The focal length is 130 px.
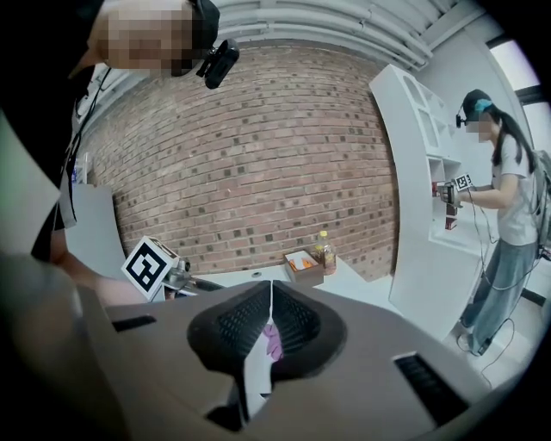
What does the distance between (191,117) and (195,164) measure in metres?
0.336

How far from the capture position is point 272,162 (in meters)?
0.694

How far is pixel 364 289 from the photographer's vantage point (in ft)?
1.298

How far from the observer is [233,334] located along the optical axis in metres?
0.060

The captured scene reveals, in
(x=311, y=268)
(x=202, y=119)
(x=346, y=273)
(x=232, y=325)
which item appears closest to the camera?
(x=232, y=325)

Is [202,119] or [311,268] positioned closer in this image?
[311,268]

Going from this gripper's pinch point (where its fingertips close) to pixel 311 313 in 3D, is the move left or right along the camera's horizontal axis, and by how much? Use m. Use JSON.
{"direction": "right", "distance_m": 0.027}

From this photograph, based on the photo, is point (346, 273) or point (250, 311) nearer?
point (250, 311)

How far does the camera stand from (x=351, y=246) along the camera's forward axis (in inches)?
31.18

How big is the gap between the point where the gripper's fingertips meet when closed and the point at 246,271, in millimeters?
697

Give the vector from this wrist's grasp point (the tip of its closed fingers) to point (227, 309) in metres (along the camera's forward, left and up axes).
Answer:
(-0.046, 0.019, 0.002)

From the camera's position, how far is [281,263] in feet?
2.509

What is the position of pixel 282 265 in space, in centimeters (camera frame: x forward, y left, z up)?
(72.9, -4.4, -28.4)

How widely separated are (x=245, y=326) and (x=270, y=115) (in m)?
0.893

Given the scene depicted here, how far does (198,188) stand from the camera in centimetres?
68.2

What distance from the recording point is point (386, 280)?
84.5 centimetres

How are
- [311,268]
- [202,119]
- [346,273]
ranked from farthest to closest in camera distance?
[202,119] → [346,273] → [311,268]

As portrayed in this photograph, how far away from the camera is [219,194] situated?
2.282 ft

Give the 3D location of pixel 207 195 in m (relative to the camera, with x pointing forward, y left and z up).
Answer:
(0.691, 0.386, 0.121)

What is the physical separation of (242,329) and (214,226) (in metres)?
0.727

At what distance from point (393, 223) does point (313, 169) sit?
2.502 ft

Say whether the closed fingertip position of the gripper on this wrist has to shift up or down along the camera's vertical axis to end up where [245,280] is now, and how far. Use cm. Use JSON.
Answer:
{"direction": "down", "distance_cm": 27.9}

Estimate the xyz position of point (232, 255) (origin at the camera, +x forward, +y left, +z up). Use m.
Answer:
(0.744, 0.255, -0.231)

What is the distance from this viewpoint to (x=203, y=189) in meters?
0.685

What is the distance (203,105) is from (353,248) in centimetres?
136.9

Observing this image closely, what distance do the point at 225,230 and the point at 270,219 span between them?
10.75 inches

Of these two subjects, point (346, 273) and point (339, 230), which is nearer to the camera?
point (346, 273)
